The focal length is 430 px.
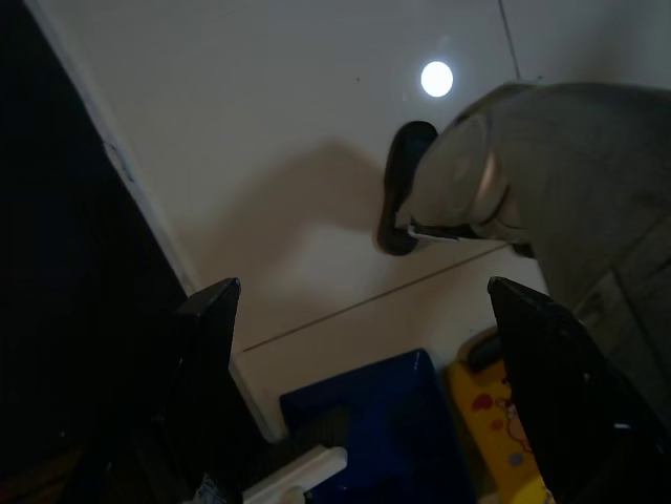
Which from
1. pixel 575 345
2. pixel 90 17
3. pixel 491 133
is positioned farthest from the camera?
pixel 90 17

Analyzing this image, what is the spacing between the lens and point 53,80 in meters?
0.571

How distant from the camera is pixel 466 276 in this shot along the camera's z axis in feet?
2.171

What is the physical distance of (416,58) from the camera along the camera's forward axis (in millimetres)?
579

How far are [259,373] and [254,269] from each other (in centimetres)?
17.3

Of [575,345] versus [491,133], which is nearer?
[575,345]

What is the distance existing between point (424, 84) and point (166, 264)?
446mm

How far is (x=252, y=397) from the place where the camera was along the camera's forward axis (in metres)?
0.687

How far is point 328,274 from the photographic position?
2.108 ft

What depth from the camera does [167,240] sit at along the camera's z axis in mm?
610

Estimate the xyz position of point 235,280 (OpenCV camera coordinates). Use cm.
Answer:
(-2.7, 0.8, 11.2)

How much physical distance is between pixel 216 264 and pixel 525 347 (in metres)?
0.573

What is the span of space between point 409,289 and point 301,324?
174 mm

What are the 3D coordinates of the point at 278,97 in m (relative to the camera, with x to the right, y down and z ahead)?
(-0.083, -0.207, 0.573)

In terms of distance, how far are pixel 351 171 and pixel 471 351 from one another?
34.5 cm

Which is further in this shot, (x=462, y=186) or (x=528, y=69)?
(x=528, y=69)

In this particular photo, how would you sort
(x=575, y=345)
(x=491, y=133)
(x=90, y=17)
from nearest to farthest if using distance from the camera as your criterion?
1. (x=575, y=345)
2. (x=491, y=133)
3. (x=90, y=17)

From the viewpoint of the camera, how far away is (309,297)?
648 mm

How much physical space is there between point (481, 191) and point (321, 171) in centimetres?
37.8

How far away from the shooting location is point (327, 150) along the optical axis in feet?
1.940

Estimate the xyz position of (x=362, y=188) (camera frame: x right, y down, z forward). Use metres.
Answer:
(0.032, -0.089, 0.607)

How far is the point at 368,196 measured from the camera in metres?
0.611

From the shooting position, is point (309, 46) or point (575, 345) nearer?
point (575, 345)
